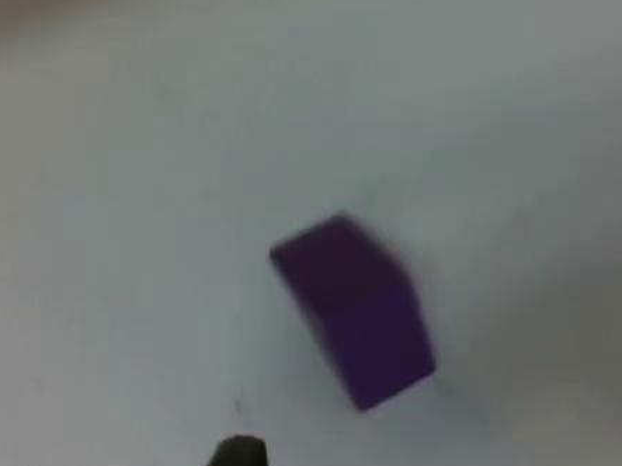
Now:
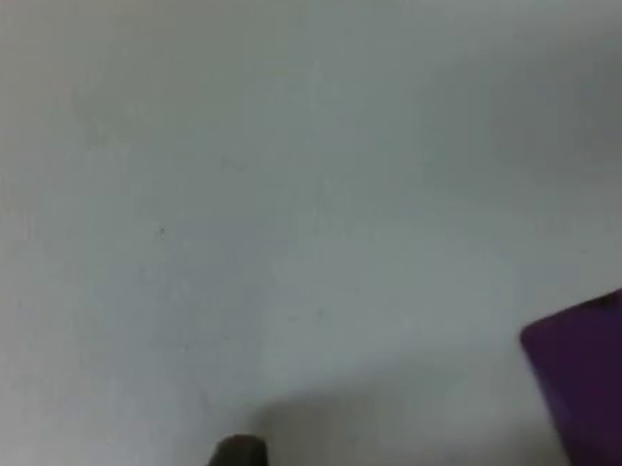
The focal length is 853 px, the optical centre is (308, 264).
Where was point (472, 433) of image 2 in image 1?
[253, 305]
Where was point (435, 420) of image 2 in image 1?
[234, 301]
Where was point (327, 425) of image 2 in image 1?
[177, 311]
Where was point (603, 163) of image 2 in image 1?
[309, 161]
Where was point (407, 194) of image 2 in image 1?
[207, 189]
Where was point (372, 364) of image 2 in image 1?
[198, 277]
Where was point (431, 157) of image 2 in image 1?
[218, 169]
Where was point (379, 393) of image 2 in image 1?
[203, 291]
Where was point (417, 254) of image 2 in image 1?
[216, 219]
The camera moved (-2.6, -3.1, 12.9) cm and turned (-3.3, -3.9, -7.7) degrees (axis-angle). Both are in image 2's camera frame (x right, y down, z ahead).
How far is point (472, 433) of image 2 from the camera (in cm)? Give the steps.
Same point in image 1: (253, 305)
Lens distortion: small
Corrected for the turn = (253, 305) rotated by (3.3, 3.9, 7.7) degrees = (309, 252)
Disparity in y = 252 - 433 = -181 px
Pixels from centre = 252 - 264 = -12 px
Depth = (focal length * move down - pixels from centre * move ahead) / disparity = (853 * (-3.1) - (-12) * 12.9) / (-181) = (-2644.3 - (-154.8)) / (-181) = -2489.5 / (-181) = 13.8 cm
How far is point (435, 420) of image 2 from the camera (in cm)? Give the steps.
Same point in image 1: (234, 301)
Lens distortion: small
Corrected for the turn = (234, 301) rotated by (3.3, 3.9, 7.7) degrees = (291, 246)
Disparity in y = 246 - 420 = -174 px
Pixels from centre = 246 - 264 = -18 px
Depth = (focal length * move down - pixels from centre * move ahead) / disparity = (853 * (-3.1) - (-18) * 12.9) / (-174) = (-2644.3 - (-232.2)) / (-174) = -2412.1 / (-174) = 13.9 cm
